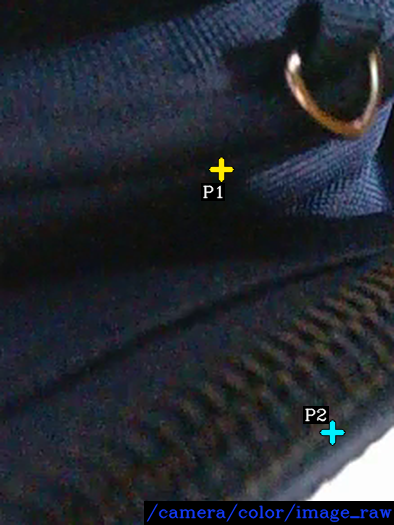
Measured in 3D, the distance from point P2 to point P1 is 40 mm.
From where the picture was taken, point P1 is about 80 mm away.
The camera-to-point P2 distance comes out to 47 mm.
